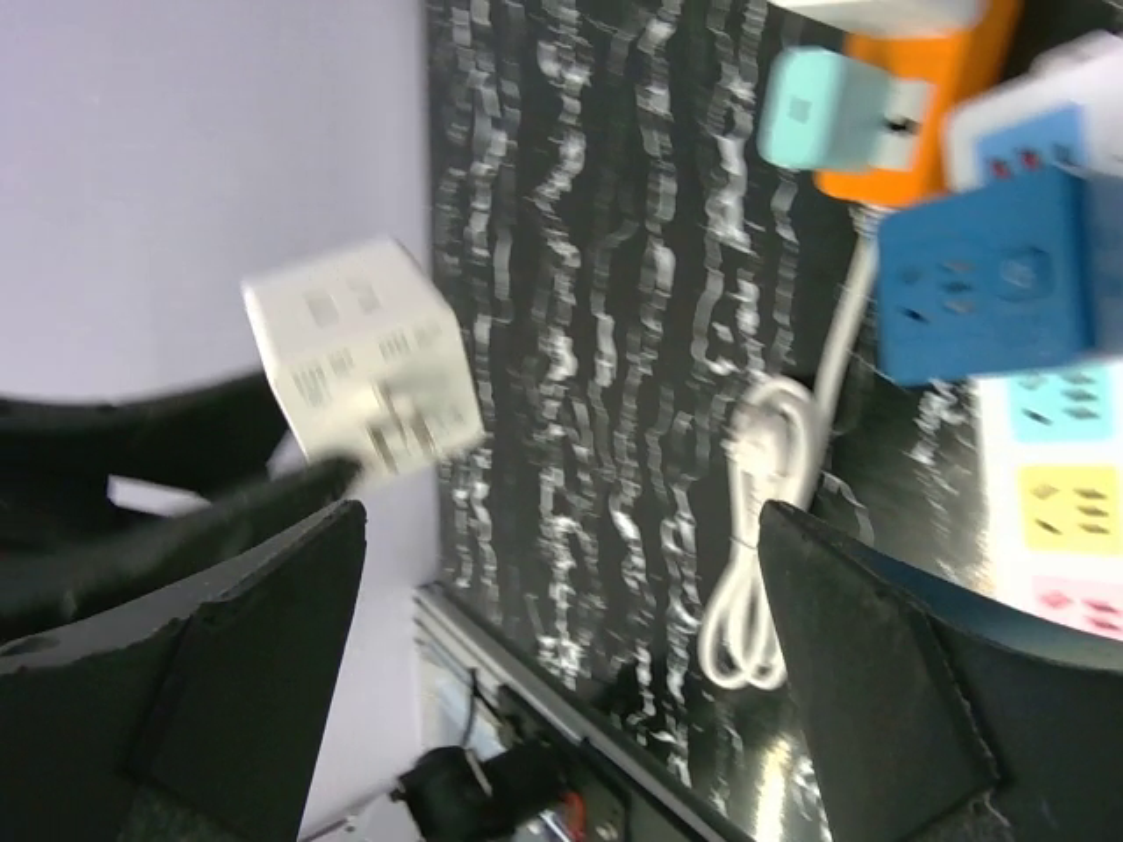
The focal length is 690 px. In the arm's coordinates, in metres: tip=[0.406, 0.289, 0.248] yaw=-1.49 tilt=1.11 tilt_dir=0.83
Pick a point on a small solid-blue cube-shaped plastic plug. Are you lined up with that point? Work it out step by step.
Small solid-blue cube-shaped plastic plug: pixel (829, 97)
Going straight down, the gripper lands at: (986, 426)
Offset right in the picture ≈ -0.046 m
Offset up in the picture ≈ 0.126 m
Picture right, in the arm's axes = (cos(yaw), sin(yaw)) = (cos(-1.49), sin(-1.49)) = (0.081, -0.997)
Picture up, in the arm's axes = (-sin(yaw), cos(yaw)) = (0.997, 0.081)
Move = offset right × picture right + offset up × picture up = -0.046 × (0.081, -0.997) + 0.126 × (0.997, 0.081) = (0.122, 0.056) m
New position = tip + move = (0.406, 0.289) + (0.122, 0.056) = (0.528, 0.345) m
Distance to move = √(0.122² + 0.056²) = 0.134 m
Lined up (within 0.02 m)? 0.134 ≥ 0.02, so no
